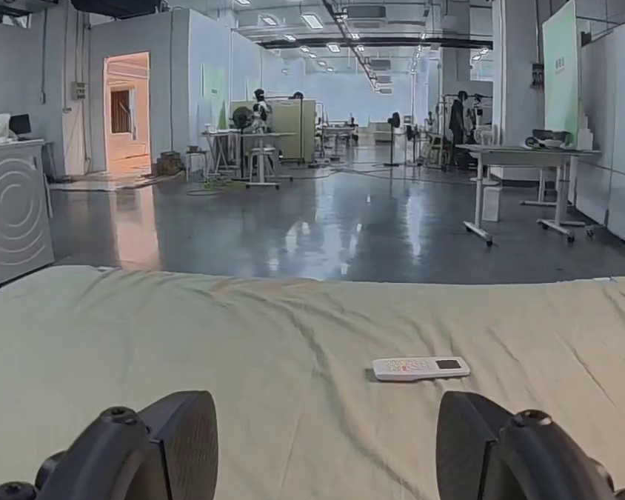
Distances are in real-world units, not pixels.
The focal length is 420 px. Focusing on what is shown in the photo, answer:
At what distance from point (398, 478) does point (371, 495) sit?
0.131ft

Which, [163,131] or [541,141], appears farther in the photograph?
[163,131]

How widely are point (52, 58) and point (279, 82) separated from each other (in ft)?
13.716

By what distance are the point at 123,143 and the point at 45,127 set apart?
1505 mm

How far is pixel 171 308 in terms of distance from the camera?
90.8cm

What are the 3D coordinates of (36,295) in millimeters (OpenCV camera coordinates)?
(-716, 130, 946)

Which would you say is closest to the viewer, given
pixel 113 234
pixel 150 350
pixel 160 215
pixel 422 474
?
pixel 422 474

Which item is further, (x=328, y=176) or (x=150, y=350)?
(x=328, y=176)

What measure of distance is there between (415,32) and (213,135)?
155.52 inches

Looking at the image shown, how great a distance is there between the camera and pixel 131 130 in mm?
7075

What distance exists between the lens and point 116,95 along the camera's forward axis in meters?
6.914

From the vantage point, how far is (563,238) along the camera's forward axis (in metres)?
3.118

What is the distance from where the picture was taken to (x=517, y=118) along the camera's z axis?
5.300m

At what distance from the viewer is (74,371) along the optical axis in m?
0.642

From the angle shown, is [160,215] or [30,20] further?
[30,20]

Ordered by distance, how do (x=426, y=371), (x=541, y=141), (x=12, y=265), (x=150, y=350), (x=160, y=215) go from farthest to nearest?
(x=160, y=215) > (x=541, y=141) > (x=12, y=265) > (x=150, y=350) > (x=426, y=371)

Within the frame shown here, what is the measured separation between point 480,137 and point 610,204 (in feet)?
11.129

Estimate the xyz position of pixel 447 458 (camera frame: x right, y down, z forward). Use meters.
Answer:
(0.032, 0.051, 0.091)

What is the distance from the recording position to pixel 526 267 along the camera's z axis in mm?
2527

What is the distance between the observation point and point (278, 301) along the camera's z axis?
3.128 ft

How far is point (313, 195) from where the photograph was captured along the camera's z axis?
5.154 metres

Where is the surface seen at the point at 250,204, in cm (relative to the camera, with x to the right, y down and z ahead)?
(-71.2, -52.2, 477.7)

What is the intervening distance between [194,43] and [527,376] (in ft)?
24.013
